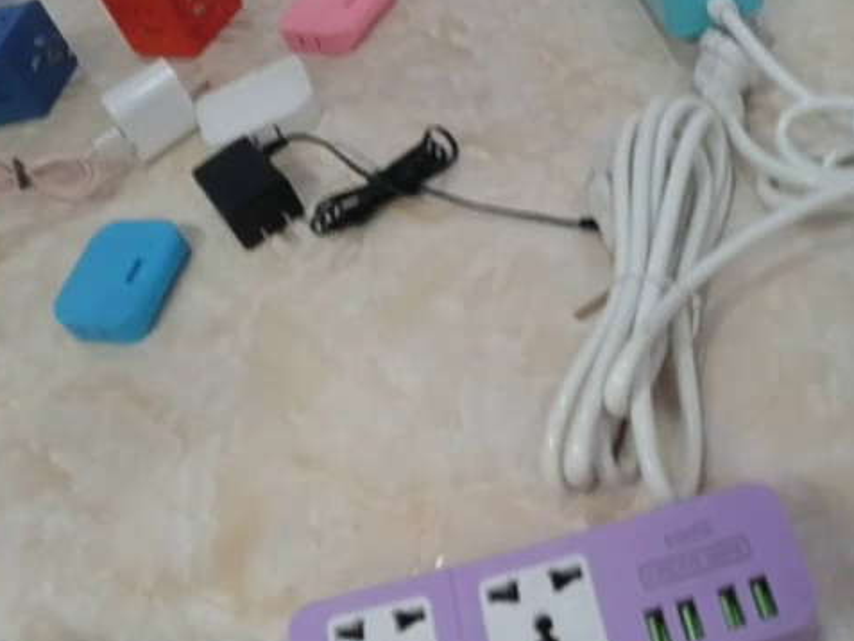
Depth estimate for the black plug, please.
Roughly 41.9 cm
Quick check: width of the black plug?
Roughly 3.4 cm
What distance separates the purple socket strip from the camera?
Roughly 25.7 cm
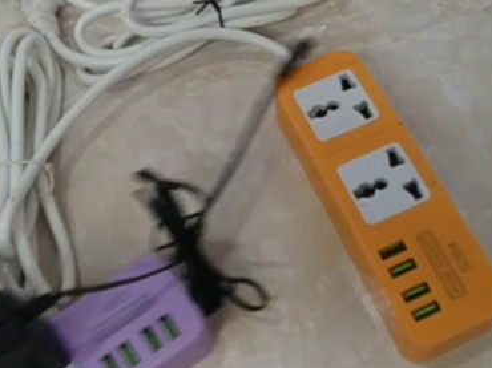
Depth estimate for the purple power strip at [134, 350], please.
Roughly 29.3 cm
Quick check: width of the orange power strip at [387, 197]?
Roughly 5.3 cm
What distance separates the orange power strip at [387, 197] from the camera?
Roughly 30.5 cm
